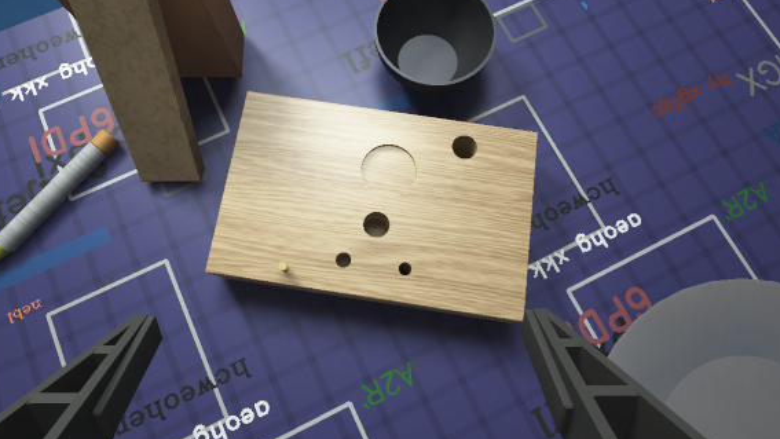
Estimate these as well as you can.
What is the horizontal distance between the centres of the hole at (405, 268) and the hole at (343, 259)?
About 0.039 m
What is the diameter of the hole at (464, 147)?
About 0.017 m
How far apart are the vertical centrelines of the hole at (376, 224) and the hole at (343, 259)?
About 0.031 m
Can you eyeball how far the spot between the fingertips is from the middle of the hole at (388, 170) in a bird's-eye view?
About 0.102 m
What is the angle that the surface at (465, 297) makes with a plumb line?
About 90 deg
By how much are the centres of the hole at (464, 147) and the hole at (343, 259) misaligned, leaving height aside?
About 0.110 m
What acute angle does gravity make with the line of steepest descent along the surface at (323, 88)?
About 90 deg
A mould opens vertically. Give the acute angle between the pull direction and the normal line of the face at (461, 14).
About 67 deg
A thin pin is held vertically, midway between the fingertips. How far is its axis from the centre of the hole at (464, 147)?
About 0.137 m
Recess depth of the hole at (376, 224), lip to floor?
About 0.021 m
